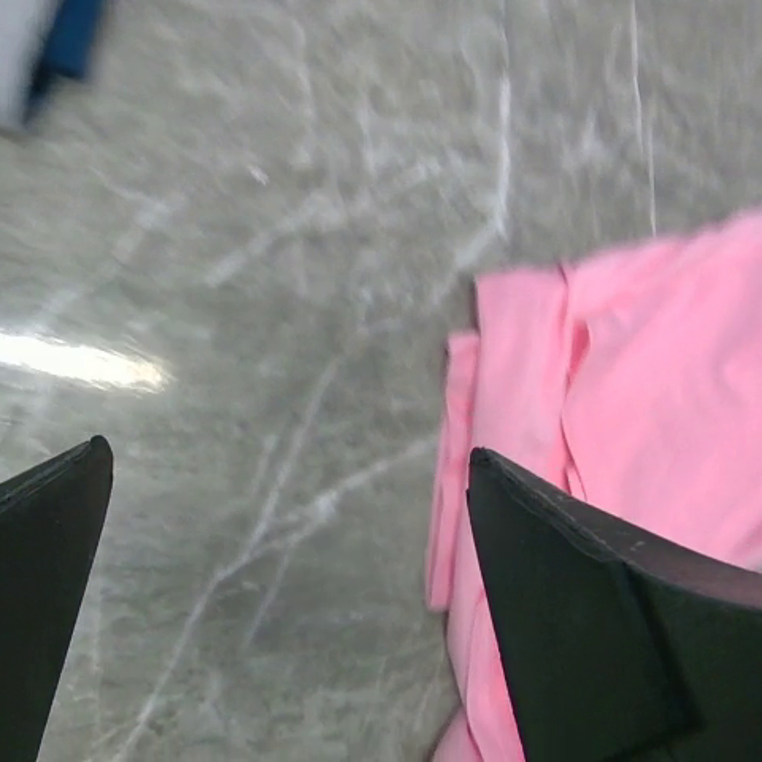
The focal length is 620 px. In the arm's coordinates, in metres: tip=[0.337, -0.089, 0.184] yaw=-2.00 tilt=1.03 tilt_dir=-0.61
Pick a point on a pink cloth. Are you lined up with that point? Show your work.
Pink cloth: at (648, 377)
Where the gripper would land if it went straight down: (205, 459)
Error right in the image ≈ 0.257 m
Error up in the image ≈ 0.052 m
Image right, in the arm's axes = (cos(yaw), sin(yaw)) = (cos(-2.00), sin(-2.00)) = (-0.416, -0.909)
Image up, in the arm's axes = (-sin(yaw), cos(yaw)) = (0.909, -0.416)
Move = error right × image right + error up × image up = 0.257 × (-0.416, -0.909) + 0.052 × (0.909, -0.416) = (-0.060, -0.255) m
Goal = tip + move = (0.337, -0.089) + (-0.060, -0.255) = (0.277, -0.344) m
Distance to move = √((-0.060)² + (-0.255)²) = 0.262 m
Lined up (within 0.02 m)? 0.262 ≥ 0.02, so no
